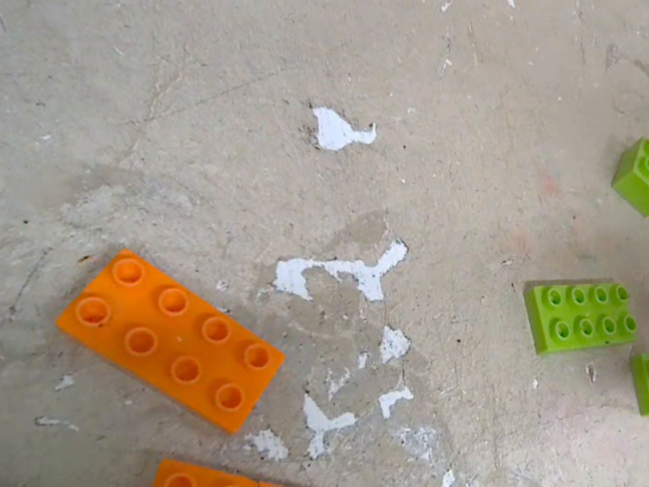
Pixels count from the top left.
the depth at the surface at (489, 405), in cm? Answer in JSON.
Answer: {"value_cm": 23.0}
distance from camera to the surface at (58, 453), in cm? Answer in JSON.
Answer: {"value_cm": 18.9}
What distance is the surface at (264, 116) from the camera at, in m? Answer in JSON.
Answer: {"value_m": 0.258}
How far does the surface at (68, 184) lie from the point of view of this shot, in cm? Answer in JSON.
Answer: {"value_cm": 22.4}
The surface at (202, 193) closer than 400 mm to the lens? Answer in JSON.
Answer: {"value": true}
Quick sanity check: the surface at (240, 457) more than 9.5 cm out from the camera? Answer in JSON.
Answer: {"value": true}
